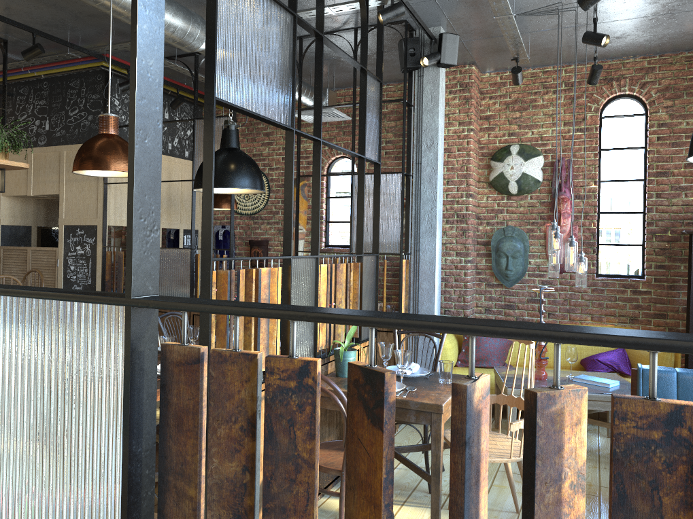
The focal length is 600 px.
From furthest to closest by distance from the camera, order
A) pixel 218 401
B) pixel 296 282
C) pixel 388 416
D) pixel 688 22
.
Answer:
pixel 688 22, pixel 296 282, pixel 218 401, pixel 388 416

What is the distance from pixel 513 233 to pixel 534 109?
1.27 meters

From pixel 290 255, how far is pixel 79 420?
2.35 meters

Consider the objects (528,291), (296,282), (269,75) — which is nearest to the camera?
(269,75)

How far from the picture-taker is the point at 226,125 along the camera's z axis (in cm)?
419

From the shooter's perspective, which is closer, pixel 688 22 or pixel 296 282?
pixel 296 282

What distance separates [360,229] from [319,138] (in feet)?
2.95

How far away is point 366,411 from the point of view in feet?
2.00

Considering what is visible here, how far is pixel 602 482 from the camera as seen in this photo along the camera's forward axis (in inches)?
159

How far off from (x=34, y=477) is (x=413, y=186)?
4.56 m

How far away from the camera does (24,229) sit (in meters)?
7.02

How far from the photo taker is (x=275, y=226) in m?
7.34

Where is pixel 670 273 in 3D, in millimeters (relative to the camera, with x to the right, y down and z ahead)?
(2966, 123, 5827)

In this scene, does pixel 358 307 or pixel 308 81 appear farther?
pixel 308 81

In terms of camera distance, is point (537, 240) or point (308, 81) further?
point (308, 81)

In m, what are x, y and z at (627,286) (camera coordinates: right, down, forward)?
(2.64, 0.25, 5.96)

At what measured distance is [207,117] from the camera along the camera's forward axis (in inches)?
94.8

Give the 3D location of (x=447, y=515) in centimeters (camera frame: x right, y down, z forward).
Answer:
(56, 142, 343)

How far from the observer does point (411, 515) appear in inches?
134

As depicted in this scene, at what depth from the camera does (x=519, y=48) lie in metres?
5.20

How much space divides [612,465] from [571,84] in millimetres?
6206

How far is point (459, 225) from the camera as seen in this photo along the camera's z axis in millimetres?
6169

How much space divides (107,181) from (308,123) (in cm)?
245
